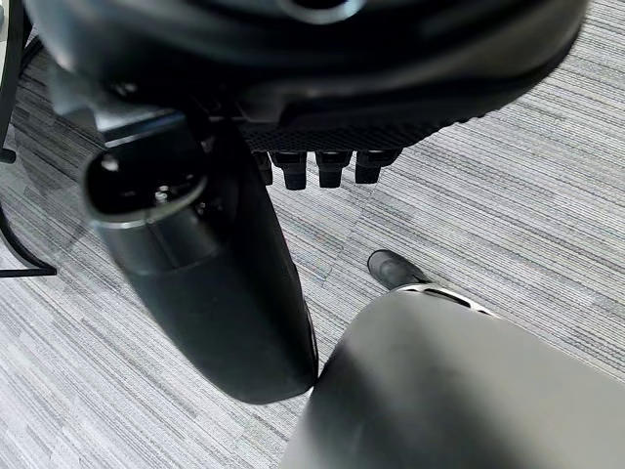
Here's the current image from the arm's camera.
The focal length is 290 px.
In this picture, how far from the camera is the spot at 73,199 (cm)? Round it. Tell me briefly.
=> Approximately 82 cm.
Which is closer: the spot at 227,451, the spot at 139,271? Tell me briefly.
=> The closer one is the spot at 139,271.
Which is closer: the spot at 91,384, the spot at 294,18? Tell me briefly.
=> Going with the spot at 294,18.
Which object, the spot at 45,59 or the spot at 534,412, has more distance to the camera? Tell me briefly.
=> The spot at 45,59 is the farther one.
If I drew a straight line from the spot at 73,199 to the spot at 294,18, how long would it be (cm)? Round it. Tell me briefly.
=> They're about 102 cm apart.
